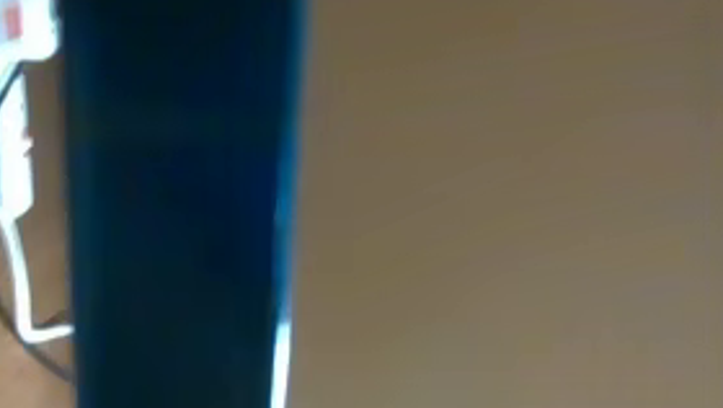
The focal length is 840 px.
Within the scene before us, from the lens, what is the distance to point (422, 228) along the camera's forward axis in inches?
36.05

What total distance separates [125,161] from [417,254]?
0.876 meters

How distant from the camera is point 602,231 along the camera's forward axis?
3.027 ft

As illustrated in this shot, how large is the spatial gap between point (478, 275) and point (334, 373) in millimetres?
185

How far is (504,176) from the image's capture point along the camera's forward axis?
0.916m

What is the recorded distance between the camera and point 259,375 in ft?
0.165

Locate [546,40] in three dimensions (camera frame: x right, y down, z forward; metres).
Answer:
(0.177, -0.161, 0.912)

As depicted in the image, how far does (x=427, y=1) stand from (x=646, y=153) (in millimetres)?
268

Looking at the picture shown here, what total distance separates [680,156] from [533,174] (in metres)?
0.142

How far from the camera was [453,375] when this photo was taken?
0.924m

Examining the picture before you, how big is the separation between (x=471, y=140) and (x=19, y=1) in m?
0.528

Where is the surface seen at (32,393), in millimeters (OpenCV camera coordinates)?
(-257, 148, 616)

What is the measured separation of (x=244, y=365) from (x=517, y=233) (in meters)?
0.884

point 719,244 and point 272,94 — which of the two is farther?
point 719,244

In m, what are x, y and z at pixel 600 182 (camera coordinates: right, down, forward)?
(0.235, -0.019, 0.920)

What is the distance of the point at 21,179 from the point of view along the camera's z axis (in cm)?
54.2

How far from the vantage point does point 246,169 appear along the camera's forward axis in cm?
4.6

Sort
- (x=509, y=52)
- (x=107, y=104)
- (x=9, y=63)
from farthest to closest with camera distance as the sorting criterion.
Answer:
(x=509, y=52) → (x=9, y=63) → (x=107, y=104)

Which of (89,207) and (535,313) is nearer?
(89,207)

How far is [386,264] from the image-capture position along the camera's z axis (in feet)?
3.006

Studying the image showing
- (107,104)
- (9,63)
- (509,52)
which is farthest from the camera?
(509,52)

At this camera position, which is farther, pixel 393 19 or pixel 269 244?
pixel 393 19

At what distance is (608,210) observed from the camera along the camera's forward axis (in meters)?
0.922
